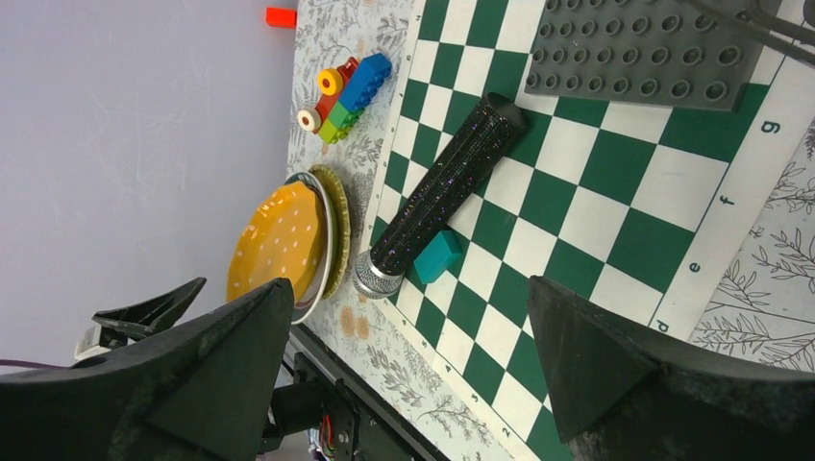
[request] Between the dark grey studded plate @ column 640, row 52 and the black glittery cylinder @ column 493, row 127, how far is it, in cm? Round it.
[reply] Straight line: 9 centimeters.
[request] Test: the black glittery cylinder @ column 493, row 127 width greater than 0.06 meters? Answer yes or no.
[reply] No.
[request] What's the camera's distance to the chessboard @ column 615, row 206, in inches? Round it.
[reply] Approximately 10 inches.
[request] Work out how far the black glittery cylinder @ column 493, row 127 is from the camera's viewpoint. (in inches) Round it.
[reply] About 11 inches from the camera.
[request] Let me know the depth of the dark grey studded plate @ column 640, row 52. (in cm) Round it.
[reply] I'd estimate 23 centimeters.
